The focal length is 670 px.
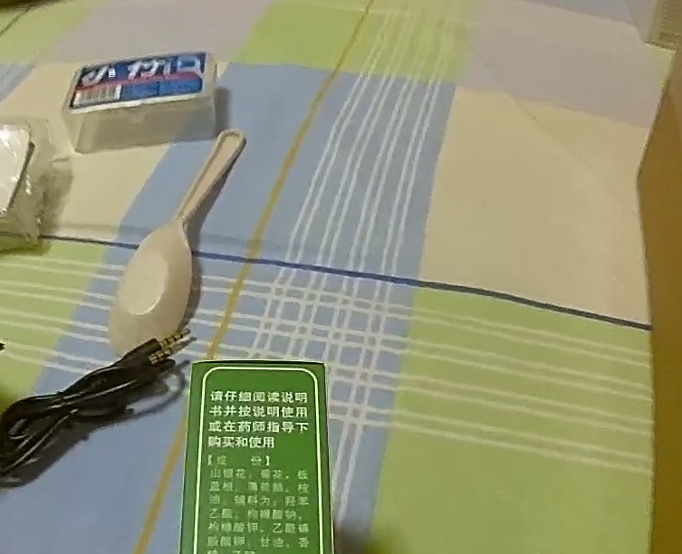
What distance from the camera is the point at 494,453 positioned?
0.24 meters

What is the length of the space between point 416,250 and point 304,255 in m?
0.05

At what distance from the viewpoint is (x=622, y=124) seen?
15.65 inches

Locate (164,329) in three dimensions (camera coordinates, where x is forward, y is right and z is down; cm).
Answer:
(26.9, -7.1, 2.0)

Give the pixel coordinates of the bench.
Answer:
[483,176]

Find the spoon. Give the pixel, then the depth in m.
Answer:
(166, 267), 0.278 m

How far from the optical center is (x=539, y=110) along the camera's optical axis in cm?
40.0

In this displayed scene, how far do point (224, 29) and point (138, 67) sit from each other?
0.377 feet

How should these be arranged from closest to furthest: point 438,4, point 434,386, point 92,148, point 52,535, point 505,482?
point 52,535 < point 505,482 < point 434,386 < point 92,148 < point 438,4

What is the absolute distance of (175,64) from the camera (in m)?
0.37

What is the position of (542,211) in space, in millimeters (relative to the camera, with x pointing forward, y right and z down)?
(335, 102, -36)

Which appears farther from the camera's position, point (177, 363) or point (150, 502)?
point (177, 363)

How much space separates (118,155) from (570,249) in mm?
243

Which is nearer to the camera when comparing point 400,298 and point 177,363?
point 177,363

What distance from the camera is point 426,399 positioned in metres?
0.26

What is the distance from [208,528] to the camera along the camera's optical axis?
10.9 cm

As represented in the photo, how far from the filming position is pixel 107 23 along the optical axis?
1.582 feet

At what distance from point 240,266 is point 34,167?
4.90 inches

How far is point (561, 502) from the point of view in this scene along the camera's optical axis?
227mm

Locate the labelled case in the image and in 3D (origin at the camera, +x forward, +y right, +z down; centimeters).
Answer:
(143,100), at (34.9, -10.2, -9.9)

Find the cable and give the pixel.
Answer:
(66, 421)
